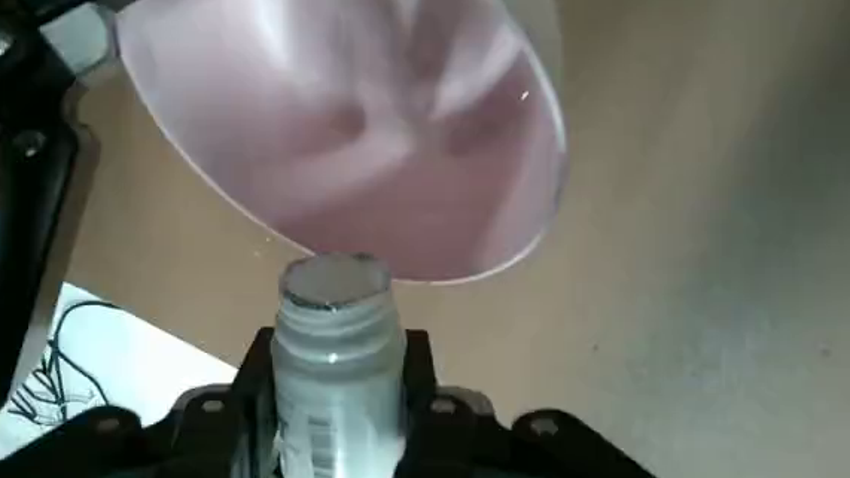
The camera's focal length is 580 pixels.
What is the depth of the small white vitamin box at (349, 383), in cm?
13.1
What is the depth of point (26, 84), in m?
0.126
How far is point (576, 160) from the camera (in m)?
0.381
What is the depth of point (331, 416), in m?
0.126
